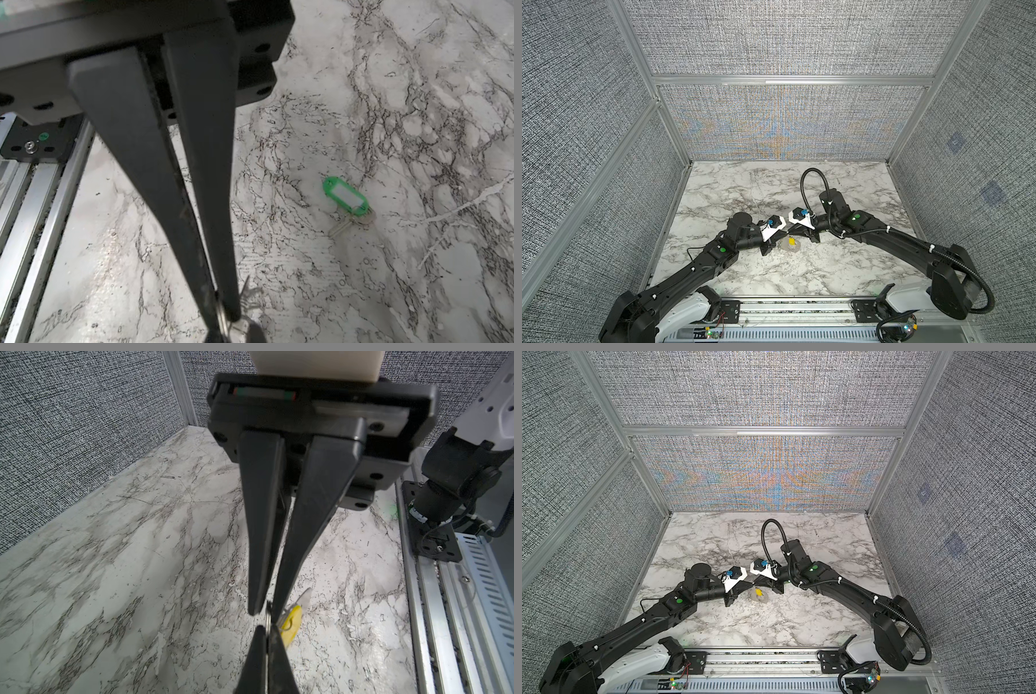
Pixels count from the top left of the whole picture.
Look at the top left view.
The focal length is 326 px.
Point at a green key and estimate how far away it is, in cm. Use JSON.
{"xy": [344, 196], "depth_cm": 32.8}
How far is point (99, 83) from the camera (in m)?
0.083
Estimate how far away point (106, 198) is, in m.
0.327
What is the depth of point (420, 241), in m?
0.308
